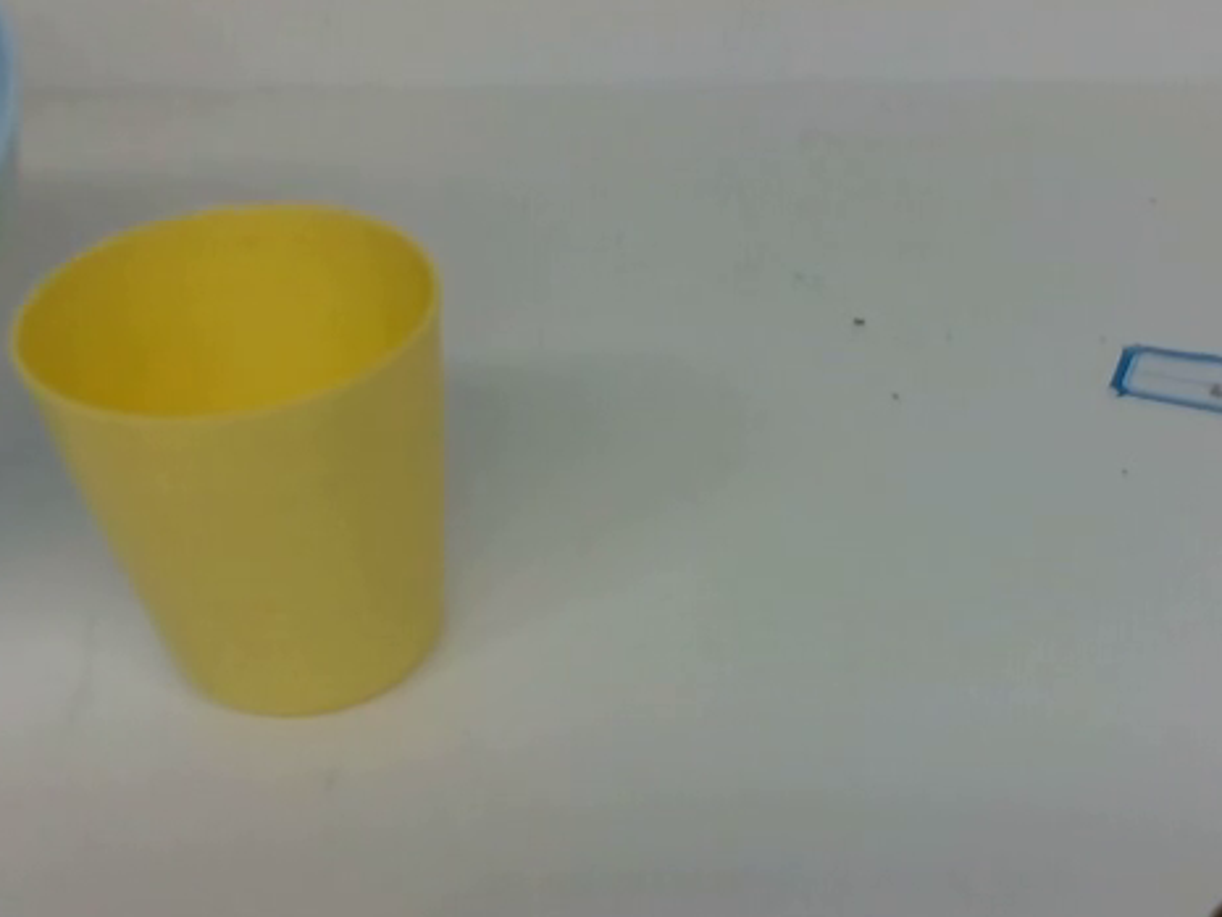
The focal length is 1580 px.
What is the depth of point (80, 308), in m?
0.31
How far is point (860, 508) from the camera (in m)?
0.35
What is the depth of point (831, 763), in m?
0.30
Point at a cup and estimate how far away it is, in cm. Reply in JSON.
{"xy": [248, 453], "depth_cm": 26.9}
